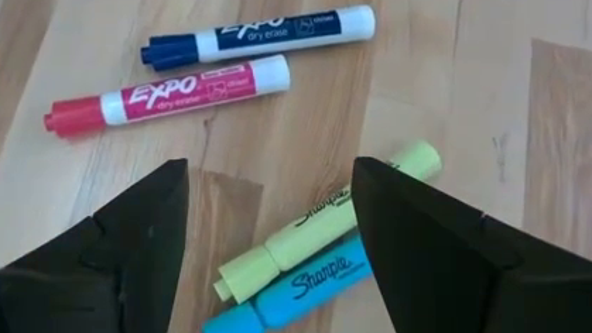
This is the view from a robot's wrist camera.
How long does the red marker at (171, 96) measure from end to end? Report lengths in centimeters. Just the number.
12.0
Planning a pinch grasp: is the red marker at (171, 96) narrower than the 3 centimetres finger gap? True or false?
true
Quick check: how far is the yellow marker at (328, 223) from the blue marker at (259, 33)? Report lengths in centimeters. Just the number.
9.8
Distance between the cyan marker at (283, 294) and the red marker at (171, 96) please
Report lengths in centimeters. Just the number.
10.3
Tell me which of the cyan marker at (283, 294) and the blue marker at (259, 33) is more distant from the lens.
blue marker
